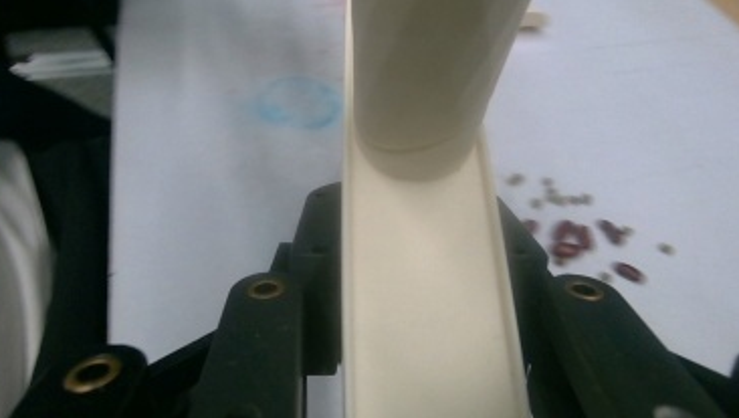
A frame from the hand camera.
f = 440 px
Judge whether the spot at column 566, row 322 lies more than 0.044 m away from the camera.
yep

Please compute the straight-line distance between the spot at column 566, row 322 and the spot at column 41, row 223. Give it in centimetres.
28.2 cm

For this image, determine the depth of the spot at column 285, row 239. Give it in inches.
8.5 in

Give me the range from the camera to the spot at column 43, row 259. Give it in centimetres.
23.3 cm

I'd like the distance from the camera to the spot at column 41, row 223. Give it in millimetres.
246 mm

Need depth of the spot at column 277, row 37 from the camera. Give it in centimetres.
30.4 cm

